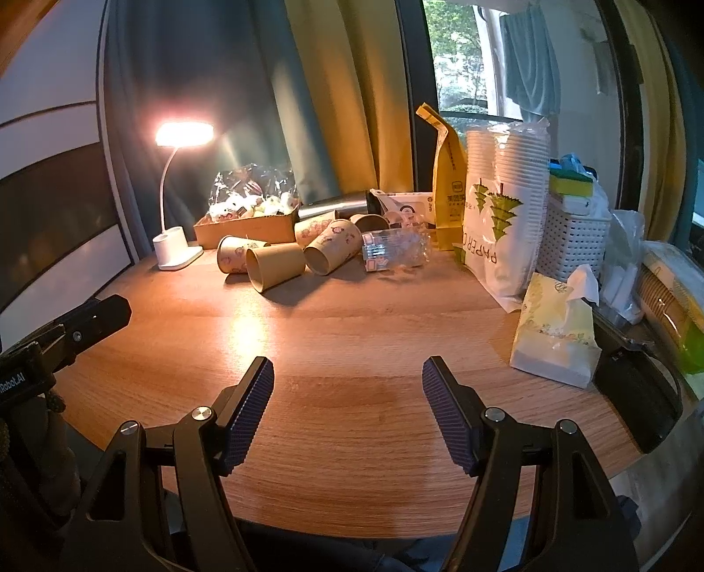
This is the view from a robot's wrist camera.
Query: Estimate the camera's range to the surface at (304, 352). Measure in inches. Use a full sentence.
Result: The surface at (304, 352) lies at roughly 11.3 in from the camera.
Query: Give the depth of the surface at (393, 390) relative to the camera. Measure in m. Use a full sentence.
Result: The surface at (393, 390) appears at a camera distance of 0.232 m.
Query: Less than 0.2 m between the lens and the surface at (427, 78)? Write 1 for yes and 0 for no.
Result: 0
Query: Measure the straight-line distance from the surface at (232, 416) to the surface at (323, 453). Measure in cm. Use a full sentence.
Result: A string stretched from the surface at (232, 416) to the surface at (323, 453) would measure 14.2 cm.
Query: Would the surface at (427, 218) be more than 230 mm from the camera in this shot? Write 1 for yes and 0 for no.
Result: 1
